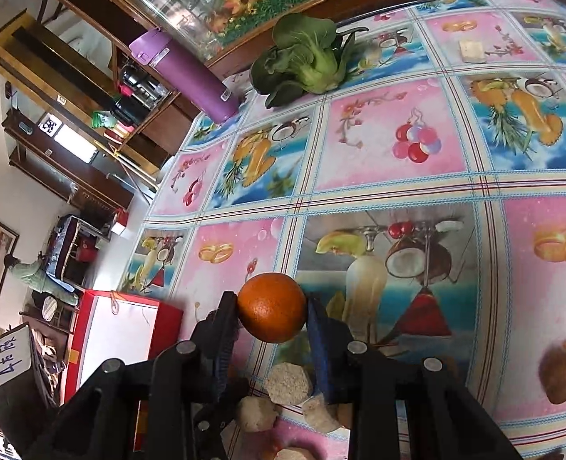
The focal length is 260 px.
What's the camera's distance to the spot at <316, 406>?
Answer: About 10.9 cm from the camera.
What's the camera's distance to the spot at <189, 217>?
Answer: About 31.8 cm from the camera.
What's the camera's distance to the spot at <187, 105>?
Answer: About 125.6 cm from the camera.
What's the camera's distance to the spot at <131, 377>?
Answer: About 6.0 cm from the camera.
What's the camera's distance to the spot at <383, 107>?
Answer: About 21.0 cm from the camera.
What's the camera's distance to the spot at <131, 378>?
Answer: About 6.0 cm from the camera.
